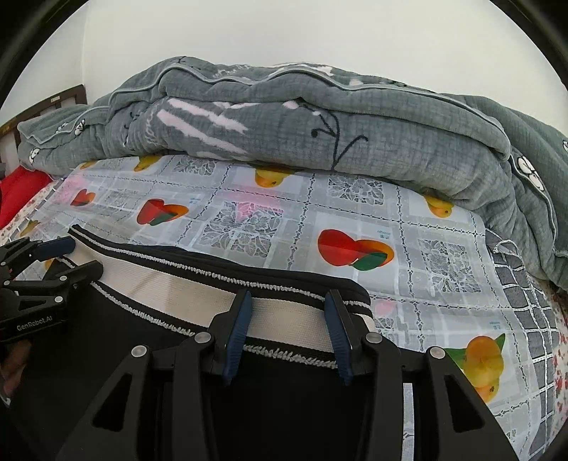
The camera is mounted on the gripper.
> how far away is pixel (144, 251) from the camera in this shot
~5.5 inches
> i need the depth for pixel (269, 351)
~4.0 inches
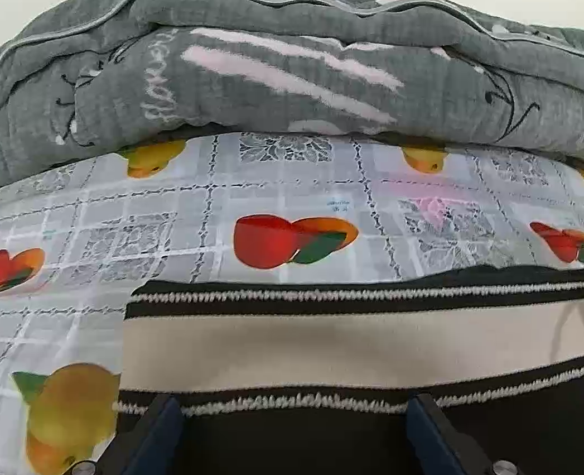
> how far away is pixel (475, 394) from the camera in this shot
~3.7 inches
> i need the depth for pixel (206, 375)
~4.0 inches
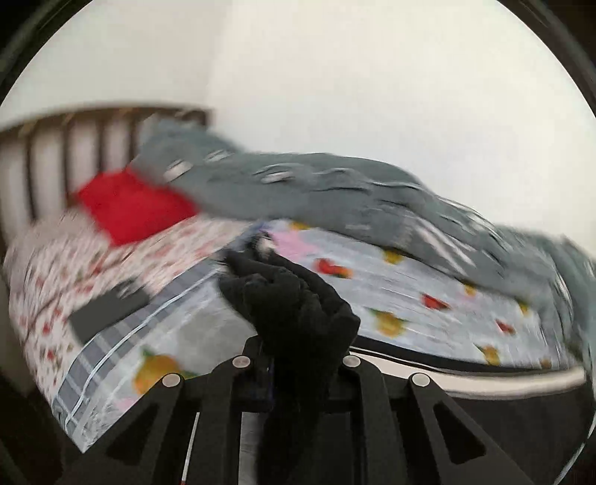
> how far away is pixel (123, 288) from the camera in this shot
~11.8 inches
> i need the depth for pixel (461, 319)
~15.1 inches
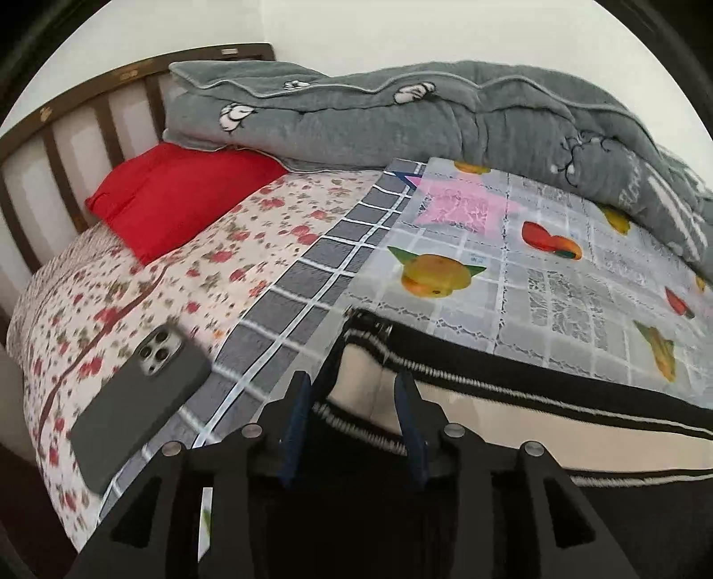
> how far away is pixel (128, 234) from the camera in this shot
~11.6 inches
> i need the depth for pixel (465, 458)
~2.5 inches
